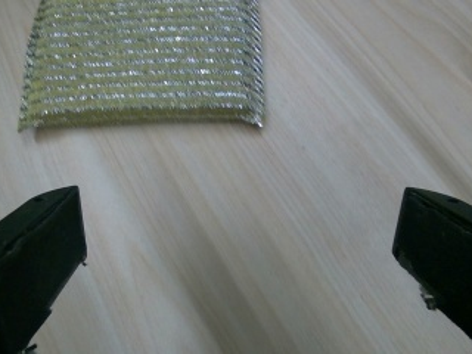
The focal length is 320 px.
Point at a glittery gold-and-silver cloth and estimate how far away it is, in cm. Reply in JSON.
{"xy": [136, 61], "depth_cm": 18.5}
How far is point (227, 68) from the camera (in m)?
0.179
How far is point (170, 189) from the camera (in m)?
0.162
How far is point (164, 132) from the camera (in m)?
0.171
